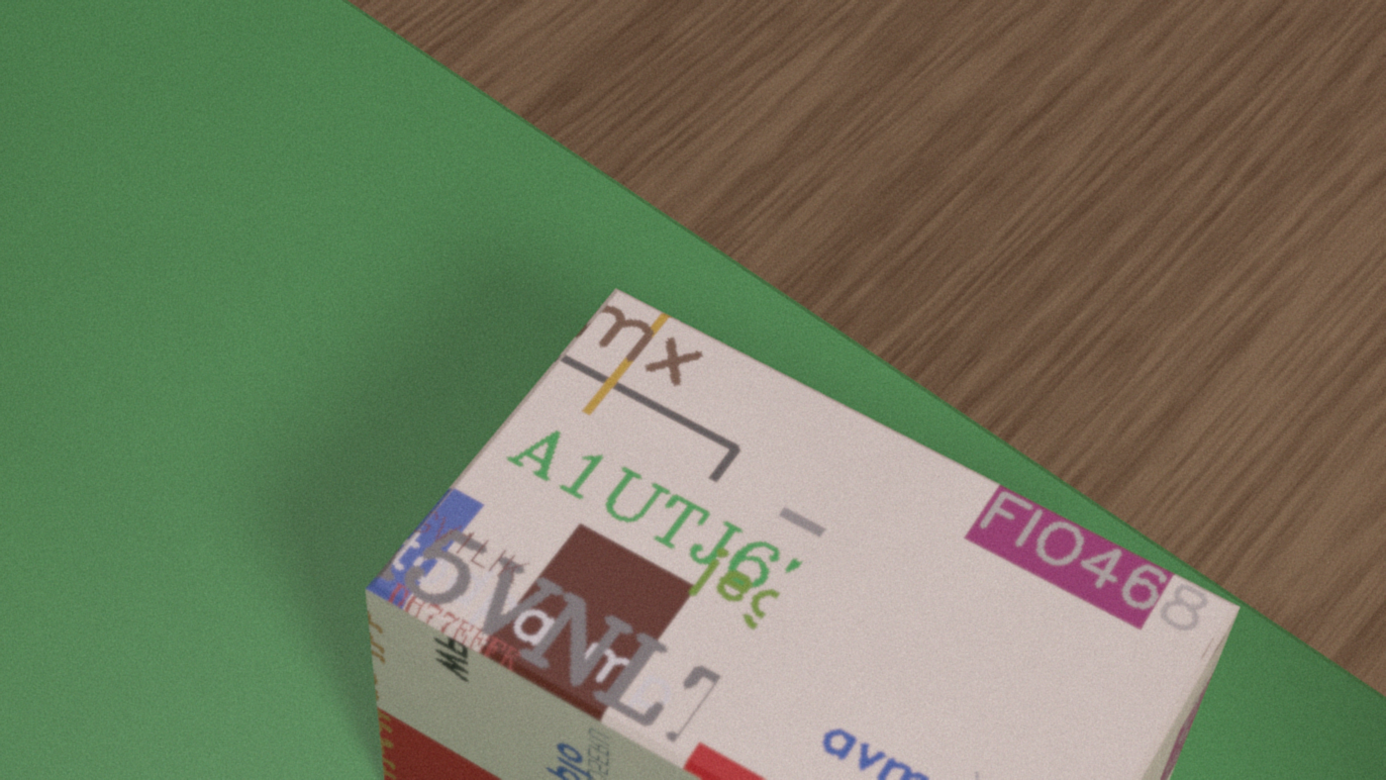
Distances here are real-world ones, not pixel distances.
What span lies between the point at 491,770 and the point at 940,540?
5.7 cm

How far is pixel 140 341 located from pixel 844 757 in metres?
0.133

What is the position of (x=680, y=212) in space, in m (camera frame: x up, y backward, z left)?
(0.085, -1.232, 0.006)

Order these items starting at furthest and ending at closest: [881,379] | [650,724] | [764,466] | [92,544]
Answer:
1. [881,379]
2. [92,544]
3. [764,466]
4. [650,724]

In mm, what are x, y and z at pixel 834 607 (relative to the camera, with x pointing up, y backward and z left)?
(-23, -274, -15)

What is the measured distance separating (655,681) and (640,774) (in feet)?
0.033

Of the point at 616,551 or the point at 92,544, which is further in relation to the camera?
the point at 92,544

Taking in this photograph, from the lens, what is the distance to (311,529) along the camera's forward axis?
0.333 meters

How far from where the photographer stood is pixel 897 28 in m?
1.314

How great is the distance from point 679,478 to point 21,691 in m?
0.092

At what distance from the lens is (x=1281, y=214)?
1250 mm

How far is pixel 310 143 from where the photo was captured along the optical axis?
37.3cm

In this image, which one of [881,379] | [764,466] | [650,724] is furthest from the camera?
[881,379]

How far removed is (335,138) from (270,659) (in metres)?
0.088

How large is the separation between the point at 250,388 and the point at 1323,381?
2.995ft

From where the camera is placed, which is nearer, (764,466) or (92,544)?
(764,466)

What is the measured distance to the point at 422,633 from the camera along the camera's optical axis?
0.899 ft

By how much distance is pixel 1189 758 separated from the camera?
1.045 ft

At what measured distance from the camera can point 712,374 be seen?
29.2 cm

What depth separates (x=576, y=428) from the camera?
287mm

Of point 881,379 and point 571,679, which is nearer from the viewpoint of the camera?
point 571,679

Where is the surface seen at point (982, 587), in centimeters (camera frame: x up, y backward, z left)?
(-2.1, -27.7, -3.1)

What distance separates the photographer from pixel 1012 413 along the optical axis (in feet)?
3.835
